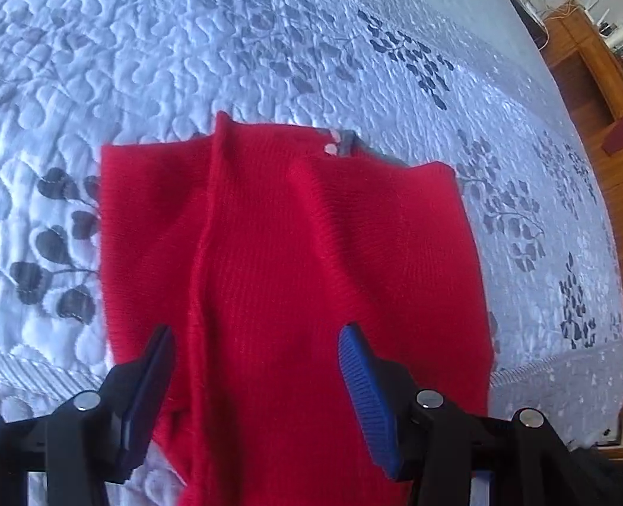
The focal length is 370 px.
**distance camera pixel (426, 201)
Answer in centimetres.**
30.4 centimetres

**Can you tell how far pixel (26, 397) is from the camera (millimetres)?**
131 millimetres

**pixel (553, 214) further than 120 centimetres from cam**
No

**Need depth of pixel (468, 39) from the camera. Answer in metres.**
0.610 metres

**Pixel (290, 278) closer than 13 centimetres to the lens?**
No

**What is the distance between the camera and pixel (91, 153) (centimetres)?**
19.1 centimetres

